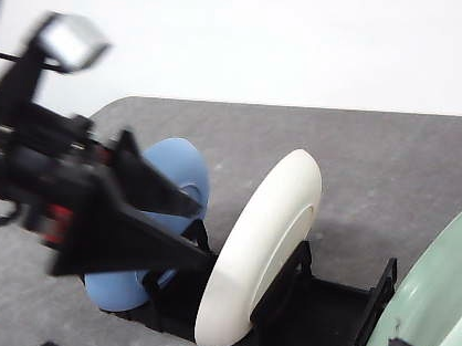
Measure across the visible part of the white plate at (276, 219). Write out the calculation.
Physical size ≈ 18.2 cm
Opposite edges: (200, 345), (313, 158)
Apparent size = √((313 − 200)² + (345 − 158)²) = 218 px
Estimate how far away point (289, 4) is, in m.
0.76
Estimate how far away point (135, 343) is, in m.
0.55
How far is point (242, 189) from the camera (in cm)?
72.5
